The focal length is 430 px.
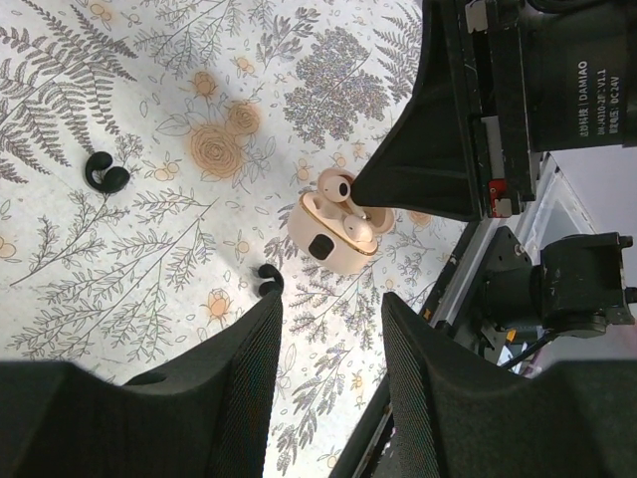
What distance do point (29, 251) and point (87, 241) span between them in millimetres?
30

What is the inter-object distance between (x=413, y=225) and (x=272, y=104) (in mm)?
185

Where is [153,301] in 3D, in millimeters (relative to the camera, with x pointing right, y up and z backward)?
(-107, -41, -284)

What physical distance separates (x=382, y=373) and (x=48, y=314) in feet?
0.840

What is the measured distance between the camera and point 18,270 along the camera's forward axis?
0.814 ft

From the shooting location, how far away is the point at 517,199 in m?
0.178

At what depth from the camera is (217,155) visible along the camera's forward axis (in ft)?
1.097

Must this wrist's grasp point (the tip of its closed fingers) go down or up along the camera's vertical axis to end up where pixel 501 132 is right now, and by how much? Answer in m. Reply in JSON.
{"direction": "up", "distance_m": 0.062}

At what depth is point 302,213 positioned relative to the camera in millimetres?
243

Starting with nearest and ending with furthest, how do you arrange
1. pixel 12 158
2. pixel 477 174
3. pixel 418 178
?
1. pixel 477 174
2. pixel 418 178
3. pixel 12 158

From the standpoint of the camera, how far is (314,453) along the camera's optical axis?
12.61 inches

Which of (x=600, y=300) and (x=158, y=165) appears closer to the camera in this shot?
(x=158, y=165)

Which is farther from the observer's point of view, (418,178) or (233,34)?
(233,34)

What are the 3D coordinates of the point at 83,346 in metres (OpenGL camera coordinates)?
(-0.138, -0.063, -0.256)

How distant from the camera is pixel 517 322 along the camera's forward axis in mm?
435

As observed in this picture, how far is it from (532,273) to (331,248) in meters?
0.275

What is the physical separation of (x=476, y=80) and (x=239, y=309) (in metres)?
0.223

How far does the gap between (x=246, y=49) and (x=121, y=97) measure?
121 millimetres

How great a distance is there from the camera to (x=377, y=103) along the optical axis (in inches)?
17.84

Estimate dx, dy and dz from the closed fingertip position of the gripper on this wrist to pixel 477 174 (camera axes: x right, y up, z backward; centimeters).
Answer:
(6.5, 4.9, -3.8)

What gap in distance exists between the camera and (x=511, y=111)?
0.160m

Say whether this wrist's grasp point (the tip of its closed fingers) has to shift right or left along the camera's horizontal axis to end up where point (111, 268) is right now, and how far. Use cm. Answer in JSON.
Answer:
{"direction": "left", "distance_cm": 13.5}

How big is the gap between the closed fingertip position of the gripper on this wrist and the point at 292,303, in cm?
19.6

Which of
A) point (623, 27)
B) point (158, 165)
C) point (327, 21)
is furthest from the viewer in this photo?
point (327, 21)

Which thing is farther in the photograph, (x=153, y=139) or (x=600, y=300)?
(x=600, y=300)

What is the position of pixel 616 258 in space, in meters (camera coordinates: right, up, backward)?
(0.254, -0.017, -0.349)

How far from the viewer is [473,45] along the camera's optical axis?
6.27 inches
